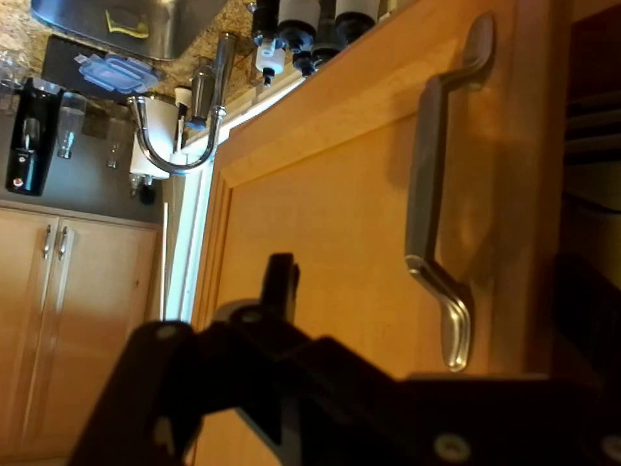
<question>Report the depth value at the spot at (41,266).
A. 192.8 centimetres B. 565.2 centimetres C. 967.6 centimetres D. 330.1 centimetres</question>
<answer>A</answer>
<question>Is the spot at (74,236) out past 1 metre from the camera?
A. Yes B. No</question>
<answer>A</answer>
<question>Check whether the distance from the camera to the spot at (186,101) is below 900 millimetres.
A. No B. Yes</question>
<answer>A</answer>
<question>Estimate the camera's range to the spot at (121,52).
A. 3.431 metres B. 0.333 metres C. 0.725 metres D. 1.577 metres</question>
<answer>D</answer>
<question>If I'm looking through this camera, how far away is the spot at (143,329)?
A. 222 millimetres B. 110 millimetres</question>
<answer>B</answer>
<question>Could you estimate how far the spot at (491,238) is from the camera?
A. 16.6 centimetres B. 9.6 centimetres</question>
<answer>A</answer>
